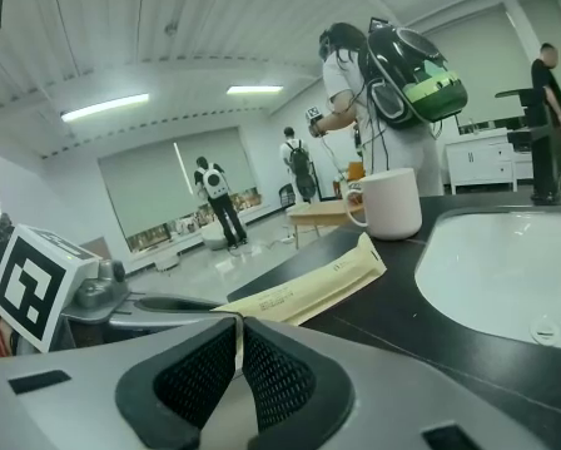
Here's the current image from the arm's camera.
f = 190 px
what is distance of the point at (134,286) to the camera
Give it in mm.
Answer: 2508 mm
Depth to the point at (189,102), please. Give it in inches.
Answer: 120 in
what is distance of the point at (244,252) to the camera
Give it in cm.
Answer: 284 cm
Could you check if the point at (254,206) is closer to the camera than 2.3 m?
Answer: no
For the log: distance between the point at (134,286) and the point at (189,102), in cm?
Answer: 365 cm
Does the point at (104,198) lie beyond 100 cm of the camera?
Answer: yes
